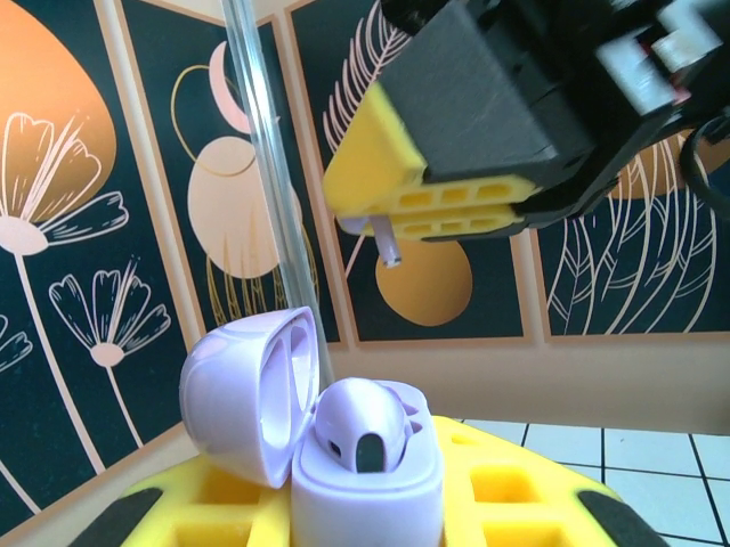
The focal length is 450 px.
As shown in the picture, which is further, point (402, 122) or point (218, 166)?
point (218, 166)

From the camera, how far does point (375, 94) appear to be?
0.130 meters

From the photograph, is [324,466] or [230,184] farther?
[230,184]

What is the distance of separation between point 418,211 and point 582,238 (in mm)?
584

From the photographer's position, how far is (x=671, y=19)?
0.353ft

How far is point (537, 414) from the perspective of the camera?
74.2 centimetres

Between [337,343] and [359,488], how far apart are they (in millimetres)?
853

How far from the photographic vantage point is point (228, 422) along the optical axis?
6.5 cm

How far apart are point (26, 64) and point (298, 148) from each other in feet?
1.376

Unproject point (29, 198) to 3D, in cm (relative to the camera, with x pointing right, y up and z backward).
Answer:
(-37.9, 8.8, -50.7)

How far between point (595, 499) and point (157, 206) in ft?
2.255

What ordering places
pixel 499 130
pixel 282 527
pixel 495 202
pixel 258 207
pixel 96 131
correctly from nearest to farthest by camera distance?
pixel 282 527 < pixel 499 130 < pixel 495 202 < pixel 96 131 < pixel 258 207

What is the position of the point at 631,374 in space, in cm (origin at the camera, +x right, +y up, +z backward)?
(39.9, -14.6, -66.4)

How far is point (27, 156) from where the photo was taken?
510mm

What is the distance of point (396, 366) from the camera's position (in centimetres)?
85.2

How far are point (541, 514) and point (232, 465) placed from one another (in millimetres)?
45

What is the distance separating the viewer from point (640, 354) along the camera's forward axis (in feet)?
2.142

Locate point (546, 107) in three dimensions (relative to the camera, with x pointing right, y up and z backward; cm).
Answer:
(5.2, 4.8, -12.7)

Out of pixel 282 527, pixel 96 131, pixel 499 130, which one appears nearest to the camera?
pixel 282 527

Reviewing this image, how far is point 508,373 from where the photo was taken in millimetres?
752

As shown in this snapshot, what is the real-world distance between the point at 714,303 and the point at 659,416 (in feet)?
0.598

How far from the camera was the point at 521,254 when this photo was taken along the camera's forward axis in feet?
2.297

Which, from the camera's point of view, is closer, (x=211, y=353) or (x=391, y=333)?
(x=211, y=353)
